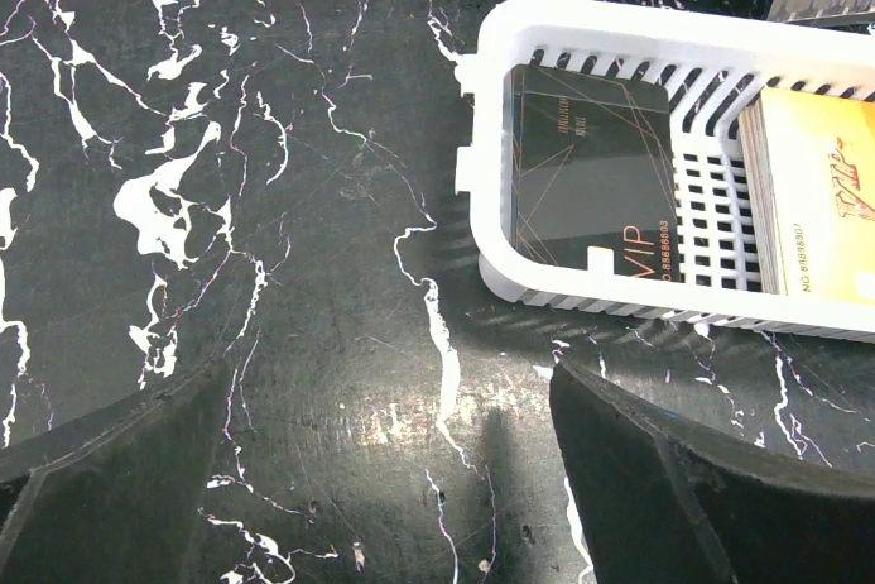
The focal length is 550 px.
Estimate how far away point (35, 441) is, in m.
0.089
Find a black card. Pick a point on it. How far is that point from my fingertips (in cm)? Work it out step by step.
Where the fingertips would meet: pixel (386, 373), depth: about 14.9 cm
Black card: pixel (592, 158), depth: about 18.6 cm
Ahead = object depth - fingertip depth = 18.6 - 14.9 = 3.7 cm
Right of the fingertips: about 7.0 cm
Down from the fingertips: about -6.9 cm
Distance = sqrt(ahead^2 + right^2 + down^2) = sqrt(3.7^2 + 7.0^2 + (-6.9)^2) = 10.5 cm
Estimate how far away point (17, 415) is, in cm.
16.5
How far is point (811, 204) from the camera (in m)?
0.183
